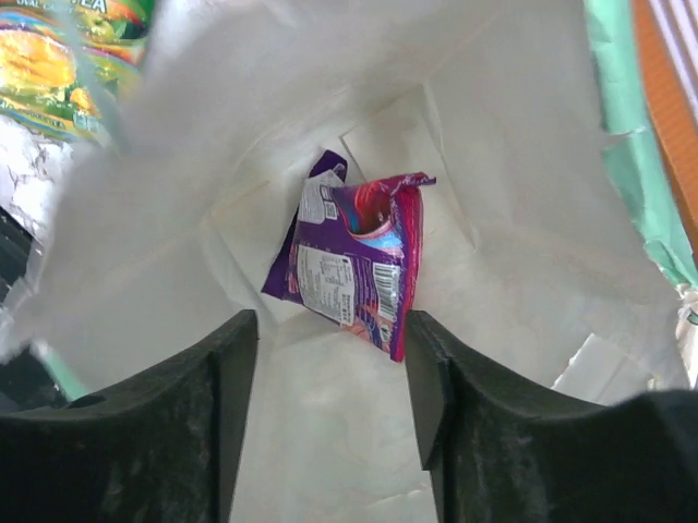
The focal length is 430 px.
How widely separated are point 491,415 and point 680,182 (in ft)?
0.719

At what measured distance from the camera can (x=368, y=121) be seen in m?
0.343

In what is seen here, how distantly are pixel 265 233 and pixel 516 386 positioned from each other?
295 mm

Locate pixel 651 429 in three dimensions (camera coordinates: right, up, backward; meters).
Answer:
(0.026, -0.014, -0.036)

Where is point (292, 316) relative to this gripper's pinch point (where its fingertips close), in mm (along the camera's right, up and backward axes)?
(-42, -26, -213)

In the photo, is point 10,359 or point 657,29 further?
point 10,359

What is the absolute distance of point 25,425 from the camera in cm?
4.2

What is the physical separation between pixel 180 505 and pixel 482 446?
0.184ft

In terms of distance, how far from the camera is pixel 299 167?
13.65 inches

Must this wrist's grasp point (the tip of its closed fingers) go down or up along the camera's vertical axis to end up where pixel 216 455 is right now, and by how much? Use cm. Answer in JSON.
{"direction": "down", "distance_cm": 2.7}

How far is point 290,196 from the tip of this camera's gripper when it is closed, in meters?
0.215

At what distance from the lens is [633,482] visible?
3.9 cm

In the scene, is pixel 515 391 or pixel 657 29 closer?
pixel 515 391

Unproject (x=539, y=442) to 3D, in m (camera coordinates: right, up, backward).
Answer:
(0.022, -0.021, -0.050)

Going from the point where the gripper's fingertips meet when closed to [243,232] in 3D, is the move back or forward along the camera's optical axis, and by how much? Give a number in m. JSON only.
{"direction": "forward", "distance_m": 0.204}

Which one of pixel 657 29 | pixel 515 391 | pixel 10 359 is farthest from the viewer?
pixel 10 359

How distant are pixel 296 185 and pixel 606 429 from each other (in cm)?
32.2

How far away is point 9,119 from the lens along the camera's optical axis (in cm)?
32.8

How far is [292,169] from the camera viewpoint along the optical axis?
1.139 ft

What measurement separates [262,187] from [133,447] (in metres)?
0.304

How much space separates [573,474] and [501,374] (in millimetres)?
40

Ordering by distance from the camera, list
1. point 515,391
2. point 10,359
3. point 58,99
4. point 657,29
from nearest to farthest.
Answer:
point 515,391, point 657,29, point 58,99, point 10,359

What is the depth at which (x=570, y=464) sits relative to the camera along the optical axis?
4.9 centimetres

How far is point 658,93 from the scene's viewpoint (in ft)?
0.671

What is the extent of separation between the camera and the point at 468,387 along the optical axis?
81 millimetres

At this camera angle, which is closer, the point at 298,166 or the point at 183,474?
the point at 183,474

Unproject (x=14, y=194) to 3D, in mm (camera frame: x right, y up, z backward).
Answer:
(-270, 55, -340)
